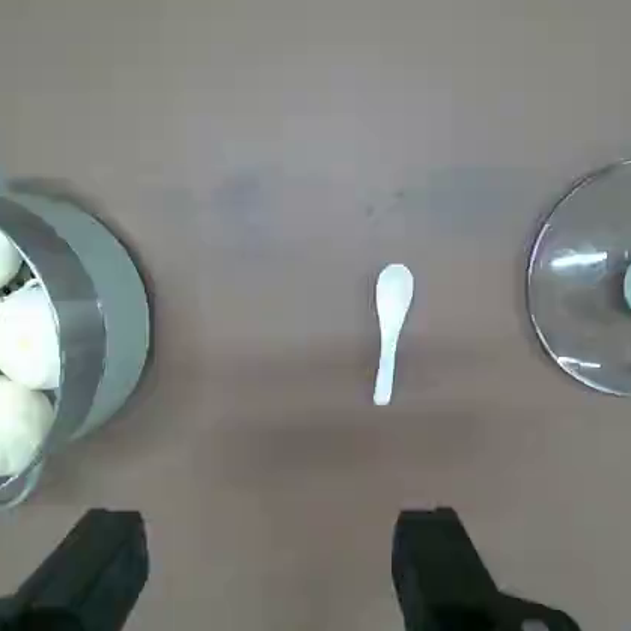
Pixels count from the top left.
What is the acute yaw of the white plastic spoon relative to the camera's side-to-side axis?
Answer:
80°
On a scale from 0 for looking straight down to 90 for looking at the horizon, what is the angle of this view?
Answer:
7°
